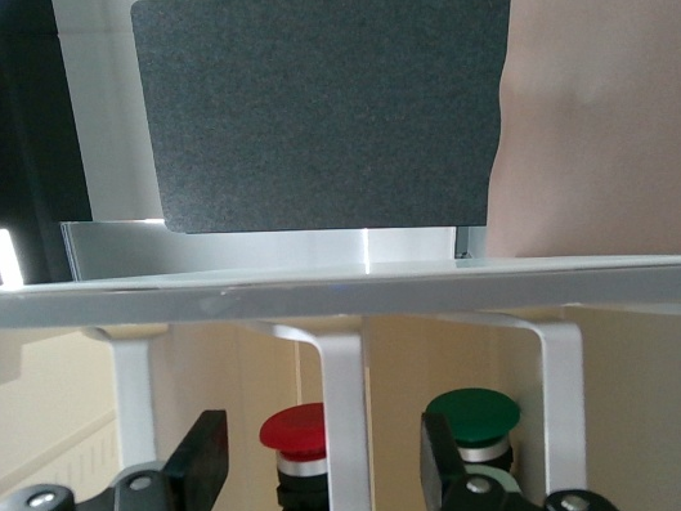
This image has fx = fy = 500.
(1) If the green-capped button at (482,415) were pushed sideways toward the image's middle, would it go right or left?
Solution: left
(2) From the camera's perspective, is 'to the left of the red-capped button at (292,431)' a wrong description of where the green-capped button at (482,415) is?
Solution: yes
